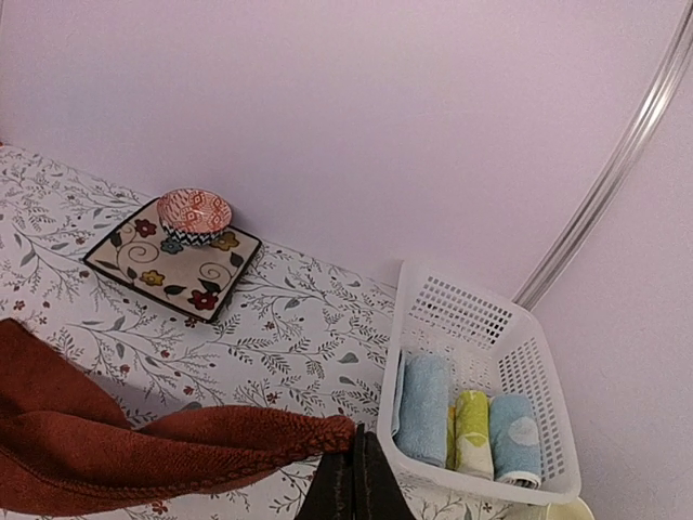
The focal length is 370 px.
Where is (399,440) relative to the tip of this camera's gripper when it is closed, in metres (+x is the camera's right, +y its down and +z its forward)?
(0.052, 0.140, 0.262)

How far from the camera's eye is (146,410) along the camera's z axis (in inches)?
12.69

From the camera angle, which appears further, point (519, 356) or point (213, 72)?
point (519, 356)

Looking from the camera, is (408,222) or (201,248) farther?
(408,222)

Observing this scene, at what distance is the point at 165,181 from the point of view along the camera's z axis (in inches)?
22.99

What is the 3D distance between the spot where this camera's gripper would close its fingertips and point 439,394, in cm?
34.6

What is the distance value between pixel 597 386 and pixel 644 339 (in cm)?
9.8

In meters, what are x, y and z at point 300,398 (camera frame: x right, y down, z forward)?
(-0.057, 0.166, 0.414)

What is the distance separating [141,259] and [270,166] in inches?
9.57

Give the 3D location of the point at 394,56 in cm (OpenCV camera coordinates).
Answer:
(6.4, -27.9, 45.8)

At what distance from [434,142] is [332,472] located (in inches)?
20.34

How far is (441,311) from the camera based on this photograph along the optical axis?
58.3 cm

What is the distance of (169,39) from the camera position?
0.451 metres

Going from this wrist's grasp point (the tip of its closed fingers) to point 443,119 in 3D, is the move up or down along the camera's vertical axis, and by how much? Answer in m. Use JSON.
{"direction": "up", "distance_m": 0.253}

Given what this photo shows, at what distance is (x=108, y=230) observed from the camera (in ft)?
1.624

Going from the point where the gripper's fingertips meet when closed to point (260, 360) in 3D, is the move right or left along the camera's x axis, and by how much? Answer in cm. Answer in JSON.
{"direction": "left", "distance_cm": 11.0}

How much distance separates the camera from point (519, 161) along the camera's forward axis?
52.2cm

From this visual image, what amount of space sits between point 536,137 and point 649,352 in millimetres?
353

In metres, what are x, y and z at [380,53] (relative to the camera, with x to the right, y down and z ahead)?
(0.045, -0.282, 0.457)

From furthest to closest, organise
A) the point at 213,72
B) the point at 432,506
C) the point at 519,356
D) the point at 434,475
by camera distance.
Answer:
the point at 519,356 → the point at 213,72 → the point at 432,506 → the point at 434,475

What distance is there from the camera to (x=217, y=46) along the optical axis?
45.9cm

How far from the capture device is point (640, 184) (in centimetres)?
45.0

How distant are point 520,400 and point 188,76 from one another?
66.3 cm

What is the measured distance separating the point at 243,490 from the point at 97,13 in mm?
710

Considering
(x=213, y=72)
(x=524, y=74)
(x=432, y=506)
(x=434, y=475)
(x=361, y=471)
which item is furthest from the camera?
(x=213, y=72)

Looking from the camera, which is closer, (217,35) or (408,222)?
(217,35)

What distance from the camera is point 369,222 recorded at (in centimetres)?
60.2
